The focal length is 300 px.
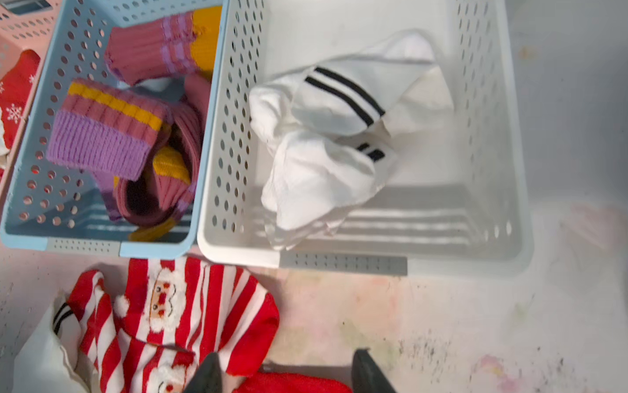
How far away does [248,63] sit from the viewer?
0.29 m

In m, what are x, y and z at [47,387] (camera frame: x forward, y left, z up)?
(0.266, 0.265, -0.177)

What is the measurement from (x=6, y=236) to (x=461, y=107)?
43.1 centimetres

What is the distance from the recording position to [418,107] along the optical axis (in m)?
0.28

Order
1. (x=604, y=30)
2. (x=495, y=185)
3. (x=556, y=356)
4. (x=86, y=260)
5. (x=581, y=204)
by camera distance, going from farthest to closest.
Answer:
1. (x=86, y=260)
2. (x=604, y=30)
3. (x=581, y=204)
4. (x=556, y=356)
5. (x=495, y=185)

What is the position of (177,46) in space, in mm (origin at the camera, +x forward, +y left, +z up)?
(300, 147, 150)

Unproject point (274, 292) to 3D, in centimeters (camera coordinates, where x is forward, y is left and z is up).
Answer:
(28.1, 3.9, -8.4)

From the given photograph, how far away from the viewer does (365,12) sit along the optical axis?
1.083ft

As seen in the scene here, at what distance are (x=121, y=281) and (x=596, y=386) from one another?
417 mm

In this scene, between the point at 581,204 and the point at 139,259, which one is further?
the point at 139,259

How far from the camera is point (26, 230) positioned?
26.0 cm

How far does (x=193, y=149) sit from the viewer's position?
27.2cm

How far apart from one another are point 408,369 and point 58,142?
33.4cm

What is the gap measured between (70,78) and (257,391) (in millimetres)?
367

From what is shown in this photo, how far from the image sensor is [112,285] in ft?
1.01

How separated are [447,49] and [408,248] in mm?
186

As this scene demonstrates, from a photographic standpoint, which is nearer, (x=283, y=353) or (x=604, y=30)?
(x=283, y=353)

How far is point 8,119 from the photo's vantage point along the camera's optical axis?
323mm

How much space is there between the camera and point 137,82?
1.121 ft

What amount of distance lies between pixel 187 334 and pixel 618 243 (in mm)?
360

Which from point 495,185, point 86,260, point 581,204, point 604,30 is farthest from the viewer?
point 86,260

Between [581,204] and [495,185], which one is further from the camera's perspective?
[581,204]

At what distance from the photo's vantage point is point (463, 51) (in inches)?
11.16
